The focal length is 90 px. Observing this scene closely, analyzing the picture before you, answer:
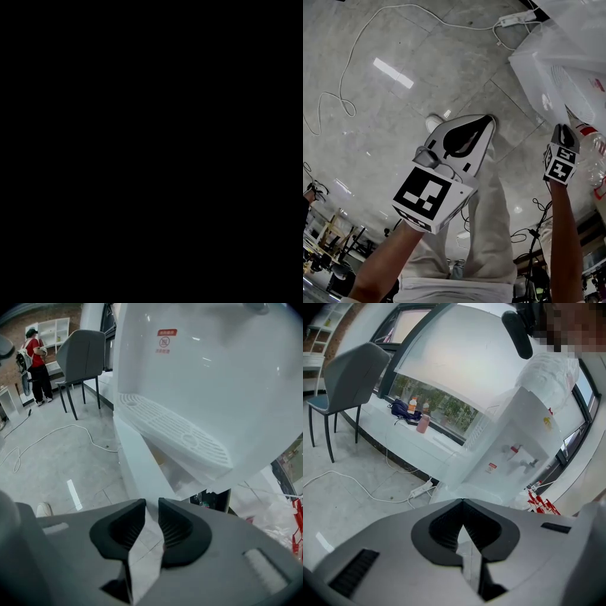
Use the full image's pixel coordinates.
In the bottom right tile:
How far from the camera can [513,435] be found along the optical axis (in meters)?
0.24

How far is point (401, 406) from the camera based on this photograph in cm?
70.4

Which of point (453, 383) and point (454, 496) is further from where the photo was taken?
point (453, 383)

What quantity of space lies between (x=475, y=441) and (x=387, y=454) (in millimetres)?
853

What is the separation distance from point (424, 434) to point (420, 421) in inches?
4.10

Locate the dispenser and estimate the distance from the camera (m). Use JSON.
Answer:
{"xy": [513, 450], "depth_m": 0.231}

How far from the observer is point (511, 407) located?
19.6 cm

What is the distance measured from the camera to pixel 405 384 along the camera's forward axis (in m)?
0.85

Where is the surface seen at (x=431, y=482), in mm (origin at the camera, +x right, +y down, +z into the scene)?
(-204, 243, 771)

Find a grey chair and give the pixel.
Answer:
(350, 377)

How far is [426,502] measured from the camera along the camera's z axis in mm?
647

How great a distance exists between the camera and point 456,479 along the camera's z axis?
0.34 metres

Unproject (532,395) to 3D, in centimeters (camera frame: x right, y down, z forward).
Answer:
(21.1, -16.8, 16.6)

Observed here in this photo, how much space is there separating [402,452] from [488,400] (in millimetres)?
925

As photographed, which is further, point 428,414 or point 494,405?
point 428,414

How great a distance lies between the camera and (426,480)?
80.3cm

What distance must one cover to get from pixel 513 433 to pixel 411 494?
29.38 inches

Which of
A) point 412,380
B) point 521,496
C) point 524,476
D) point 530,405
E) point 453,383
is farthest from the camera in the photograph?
point 412,380

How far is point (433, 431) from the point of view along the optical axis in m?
0.87
